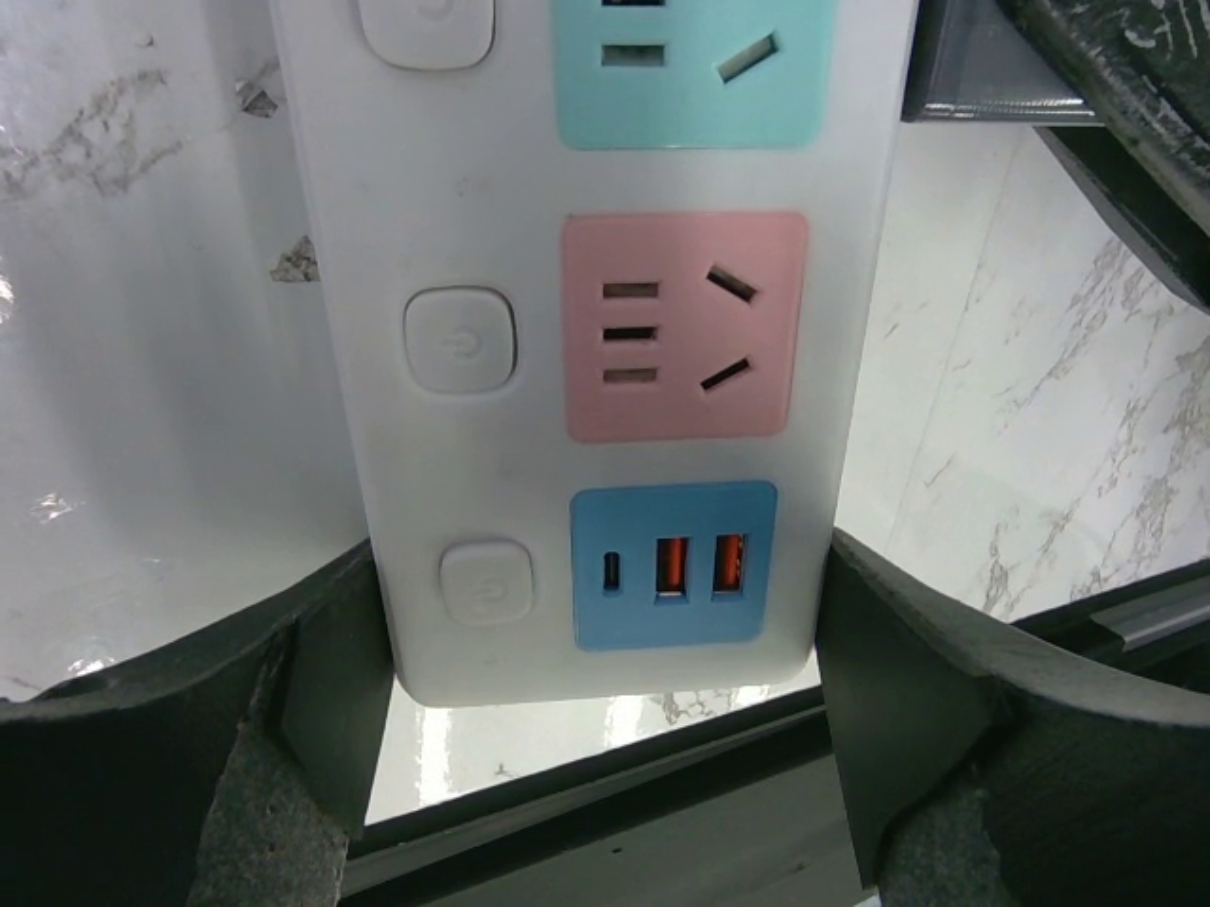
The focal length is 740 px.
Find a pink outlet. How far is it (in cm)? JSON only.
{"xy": [683, 303], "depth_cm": 10.2}
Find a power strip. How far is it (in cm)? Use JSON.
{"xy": [598, 212], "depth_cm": 9.5}
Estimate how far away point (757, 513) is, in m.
0.121
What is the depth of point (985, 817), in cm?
7.8
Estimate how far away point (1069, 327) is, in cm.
23.0
